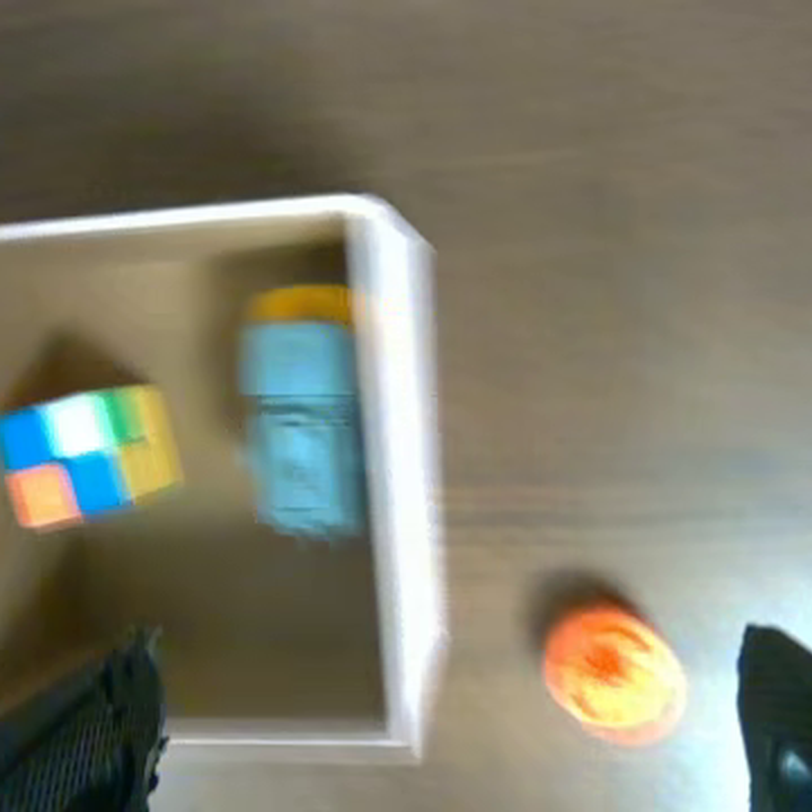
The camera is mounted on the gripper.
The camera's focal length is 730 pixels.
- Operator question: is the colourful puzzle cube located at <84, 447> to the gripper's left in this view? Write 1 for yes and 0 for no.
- 1
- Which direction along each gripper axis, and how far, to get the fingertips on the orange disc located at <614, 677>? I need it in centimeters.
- Right: 7.8 centimeters, down: 16.7 centimeters, forward: 16.6 centimeters
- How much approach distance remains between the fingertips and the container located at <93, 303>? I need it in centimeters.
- 27.1 centimeters
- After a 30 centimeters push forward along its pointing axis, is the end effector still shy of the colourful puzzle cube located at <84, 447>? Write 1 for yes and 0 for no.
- 0
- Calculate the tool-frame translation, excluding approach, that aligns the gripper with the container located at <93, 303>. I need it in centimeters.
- Left: 16.7 centimeters, down: 3.2 centimeters
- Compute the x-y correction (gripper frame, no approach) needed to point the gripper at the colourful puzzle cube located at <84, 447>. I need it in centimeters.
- Left: 14.8 centimeters, down: 7.3 centimeters
